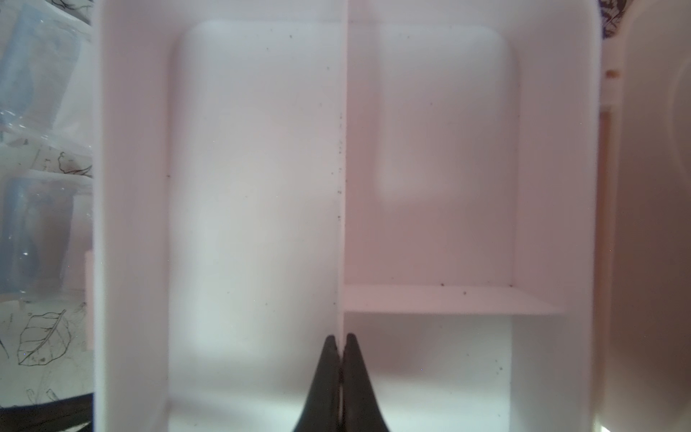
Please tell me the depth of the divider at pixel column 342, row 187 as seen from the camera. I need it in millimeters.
about 99 mm
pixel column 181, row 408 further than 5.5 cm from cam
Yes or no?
yes
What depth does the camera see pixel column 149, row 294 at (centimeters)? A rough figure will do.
about 9 cm
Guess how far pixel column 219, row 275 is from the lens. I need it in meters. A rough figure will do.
about 0.10 m
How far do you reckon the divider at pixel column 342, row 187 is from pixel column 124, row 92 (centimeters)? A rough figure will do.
about 8 cm
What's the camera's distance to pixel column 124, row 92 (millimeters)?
about 80 mm
